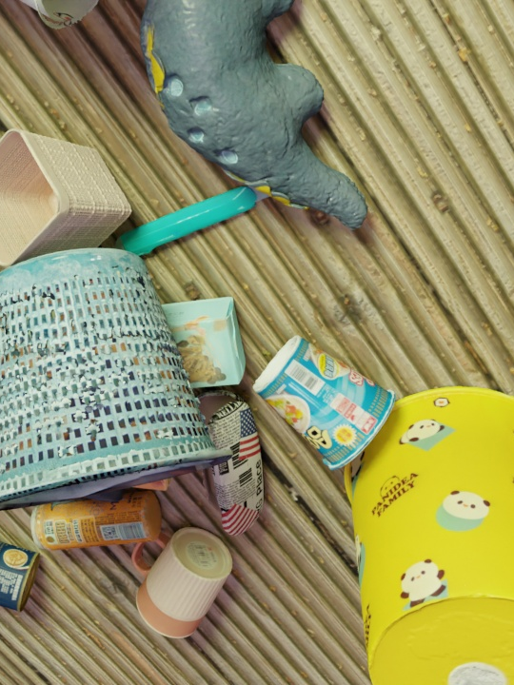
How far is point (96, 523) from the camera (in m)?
0.99
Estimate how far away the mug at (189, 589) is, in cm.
103.1
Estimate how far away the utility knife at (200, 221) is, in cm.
82.1
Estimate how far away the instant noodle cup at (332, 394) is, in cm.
85.2
